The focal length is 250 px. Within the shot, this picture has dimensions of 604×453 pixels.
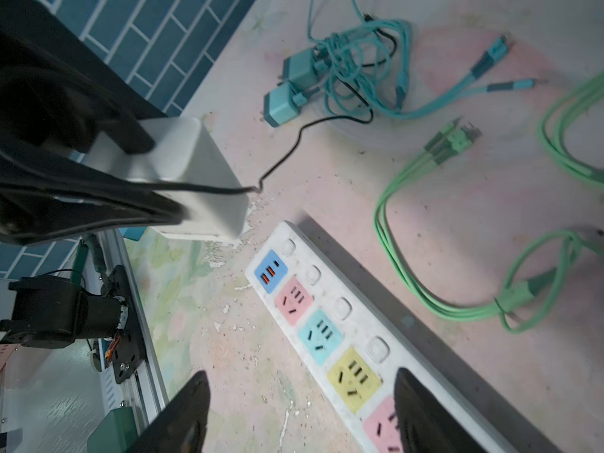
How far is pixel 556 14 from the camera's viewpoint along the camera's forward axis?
0.239m

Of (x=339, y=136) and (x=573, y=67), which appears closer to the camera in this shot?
(x=573, y=67)

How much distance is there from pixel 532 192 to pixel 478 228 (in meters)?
0.045

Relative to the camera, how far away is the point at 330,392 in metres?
0.210

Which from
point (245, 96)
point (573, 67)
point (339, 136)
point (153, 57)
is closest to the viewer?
point (573, 67)

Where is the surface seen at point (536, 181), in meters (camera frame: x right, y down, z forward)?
(0.187, -0.033, 0.209)

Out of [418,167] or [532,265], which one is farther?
[418,167]

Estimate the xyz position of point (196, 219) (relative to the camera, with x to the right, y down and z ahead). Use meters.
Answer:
(-0.050, -0.003, 0.120)

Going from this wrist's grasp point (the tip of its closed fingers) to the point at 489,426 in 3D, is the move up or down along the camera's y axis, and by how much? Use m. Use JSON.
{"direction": "down", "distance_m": 0.069}

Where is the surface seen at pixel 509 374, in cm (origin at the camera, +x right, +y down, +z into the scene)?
(14.9, 10.0, 18.3)

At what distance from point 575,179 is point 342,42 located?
0.291 meters

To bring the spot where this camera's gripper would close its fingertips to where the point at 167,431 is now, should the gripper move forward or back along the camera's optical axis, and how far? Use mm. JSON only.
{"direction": "back", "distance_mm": 29}

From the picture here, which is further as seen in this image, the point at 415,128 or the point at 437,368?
the point at 415,128

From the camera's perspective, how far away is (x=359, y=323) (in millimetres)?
214

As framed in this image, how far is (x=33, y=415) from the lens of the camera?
0.516 metres

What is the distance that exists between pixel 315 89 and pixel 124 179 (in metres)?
0.313

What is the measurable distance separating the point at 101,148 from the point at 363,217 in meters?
0.225

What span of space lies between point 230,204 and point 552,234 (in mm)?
233

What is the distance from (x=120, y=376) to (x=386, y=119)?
519 mm

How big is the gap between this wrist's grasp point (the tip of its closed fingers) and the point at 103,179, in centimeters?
10.1

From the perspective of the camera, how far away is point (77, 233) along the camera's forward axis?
0.114 m

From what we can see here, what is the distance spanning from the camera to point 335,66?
0.335m

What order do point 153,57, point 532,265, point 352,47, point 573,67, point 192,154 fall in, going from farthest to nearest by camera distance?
1. point 153,57
2. point 352,47
3. point 573,67
4. point 532,265
5. point 192,154

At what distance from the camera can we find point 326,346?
0.729 ft

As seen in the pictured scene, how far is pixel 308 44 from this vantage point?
1.313 ft

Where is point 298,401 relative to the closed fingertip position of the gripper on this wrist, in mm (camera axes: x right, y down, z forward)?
(-1, 111, 159)

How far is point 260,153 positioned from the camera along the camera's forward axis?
1.261ft
